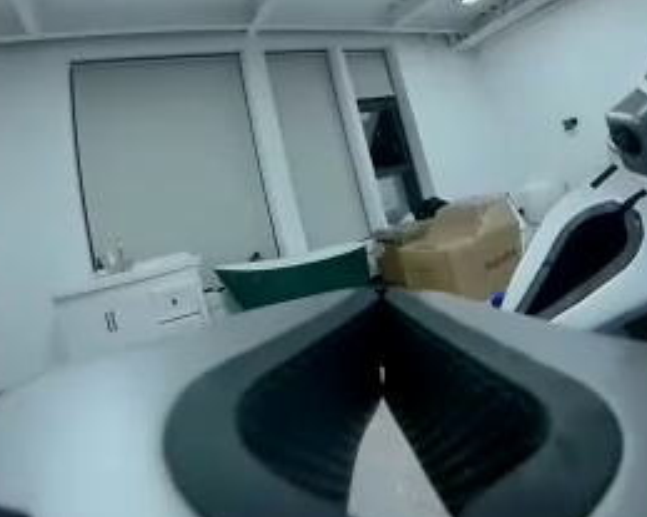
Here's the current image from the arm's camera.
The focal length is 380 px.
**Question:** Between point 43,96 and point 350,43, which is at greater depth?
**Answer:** Point 350,43.

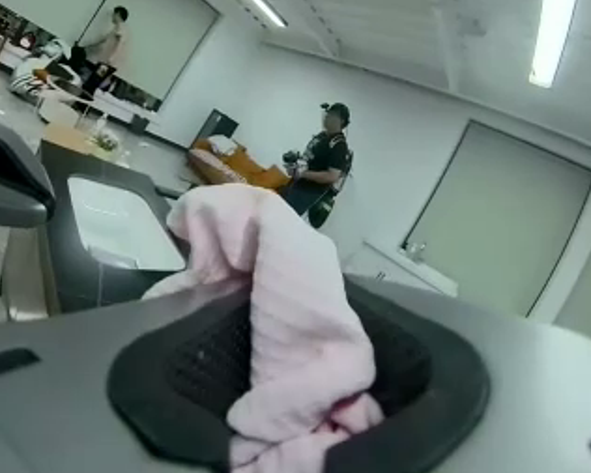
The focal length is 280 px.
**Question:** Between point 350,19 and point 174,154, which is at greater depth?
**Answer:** Point 174,154.

